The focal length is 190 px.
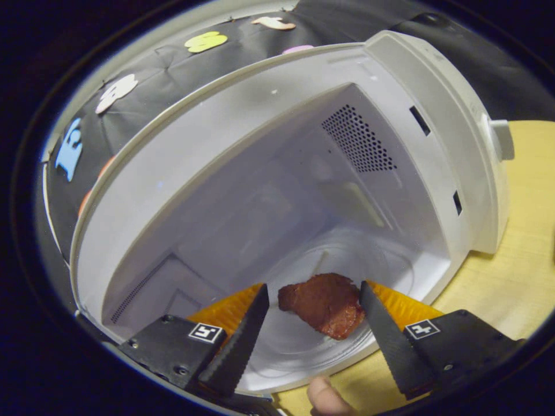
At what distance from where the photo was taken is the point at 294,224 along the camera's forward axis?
32.3cm

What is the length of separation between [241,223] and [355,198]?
18.5 cm

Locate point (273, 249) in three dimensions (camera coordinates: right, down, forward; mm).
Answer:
(-9, 84, 319)

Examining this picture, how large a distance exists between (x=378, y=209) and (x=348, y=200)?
0.157ft

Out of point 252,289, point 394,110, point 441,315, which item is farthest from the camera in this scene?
point 252,289

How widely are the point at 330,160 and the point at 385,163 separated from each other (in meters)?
0.07

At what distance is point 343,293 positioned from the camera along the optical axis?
136 millimetres

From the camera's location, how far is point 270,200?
0.31 metres

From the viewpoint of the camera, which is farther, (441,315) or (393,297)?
(393,297)

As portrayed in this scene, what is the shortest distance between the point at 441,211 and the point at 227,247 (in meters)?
0.29

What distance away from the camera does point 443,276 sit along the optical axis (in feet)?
0.38

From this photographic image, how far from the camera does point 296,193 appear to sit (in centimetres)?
31.4

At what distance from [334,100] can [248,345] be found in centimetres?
18.0

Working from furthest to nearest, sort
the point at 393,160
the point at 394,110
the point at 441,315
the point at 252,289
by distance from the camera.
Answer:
the point at 252,289, the point at 393,160, the point at 394,110, the point at 441,315

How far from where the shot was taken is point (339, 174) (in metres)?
0.18

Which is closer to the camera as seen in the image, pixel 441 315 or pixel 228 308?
pixel 441 315

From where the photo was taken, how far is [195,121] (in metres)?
0.06

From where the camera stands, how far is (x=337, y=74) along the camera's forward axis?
0.07m

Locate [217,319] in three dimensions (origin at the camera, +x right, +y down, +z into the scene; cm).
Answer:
(-3.9, 7.5, 8.8)

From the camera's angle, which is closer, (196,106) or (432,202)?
(196,106)

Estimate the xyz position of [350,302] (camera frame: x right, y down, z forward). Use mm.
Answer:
(58, 91, 128)

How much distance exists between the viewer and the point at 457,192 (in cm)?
10.0

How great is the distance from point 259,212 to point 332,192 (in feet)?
0.42
